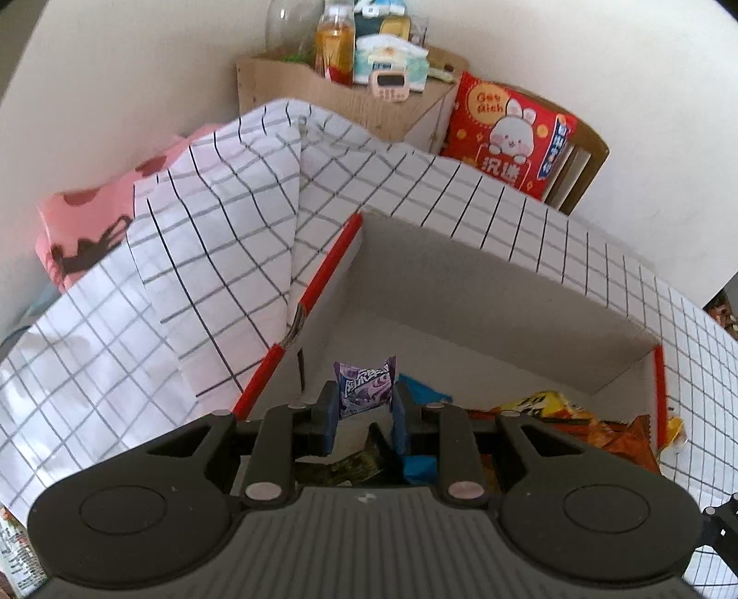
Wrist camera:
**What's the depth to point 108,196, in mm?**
It's 359mm away.

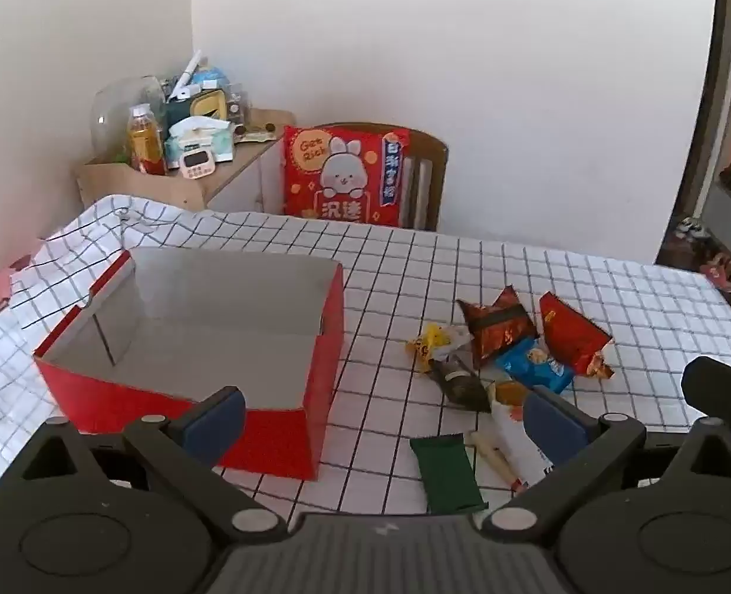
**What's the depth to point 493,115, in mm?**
It's 1152mm away.

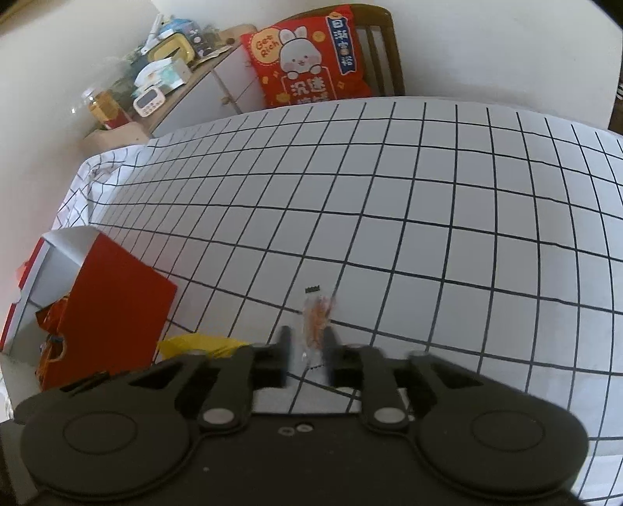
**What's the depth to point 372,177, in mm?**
It's 254mm away.

